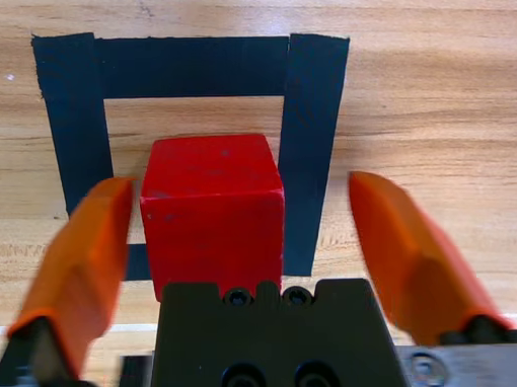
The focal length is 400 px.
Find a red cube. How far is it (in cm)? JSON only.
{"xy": [211, 197], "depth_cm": 10.7}
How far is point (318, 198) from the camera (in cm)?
15.8
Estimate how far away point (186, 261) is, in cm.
11.6
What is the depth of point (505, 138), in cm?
14.9
